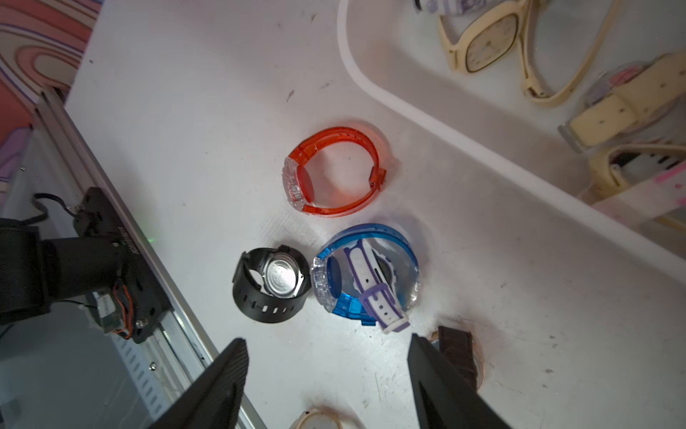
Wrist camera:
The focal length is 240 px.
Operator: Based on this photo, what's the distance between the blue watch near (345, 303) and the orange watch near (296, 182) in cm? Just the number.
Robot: 9.0
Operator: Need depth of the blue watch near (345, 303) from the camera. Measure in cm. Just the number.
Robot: 17.4
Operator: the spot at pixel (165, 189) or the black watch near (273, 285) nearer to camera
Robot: black watch near (273, 285)
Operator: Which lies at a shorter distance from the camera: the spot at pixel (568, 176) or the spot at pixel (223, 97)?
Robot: spot at pixel (568, 176)
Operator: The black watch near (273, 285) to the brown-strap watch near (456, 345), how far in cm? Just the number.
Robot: 13.6
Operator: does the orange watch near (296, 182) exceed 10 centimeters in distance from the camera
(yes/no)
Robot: Yes.
